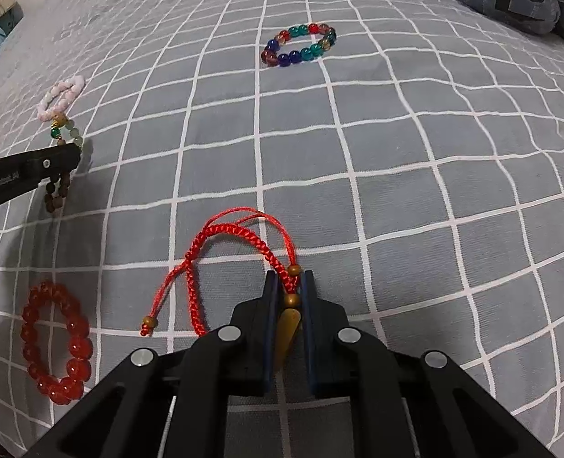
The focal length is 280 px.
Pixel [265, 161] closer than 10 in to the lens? yes
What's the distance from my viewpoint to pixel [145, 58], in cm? 22.3 cm
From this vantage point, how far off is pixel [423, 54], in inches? 6.8 in
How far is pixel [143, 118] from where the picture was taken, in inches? 7.1 in
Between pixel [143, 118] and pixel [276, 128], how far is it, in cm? 10.5 cm
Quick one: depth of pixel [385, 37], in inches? 7.4 in
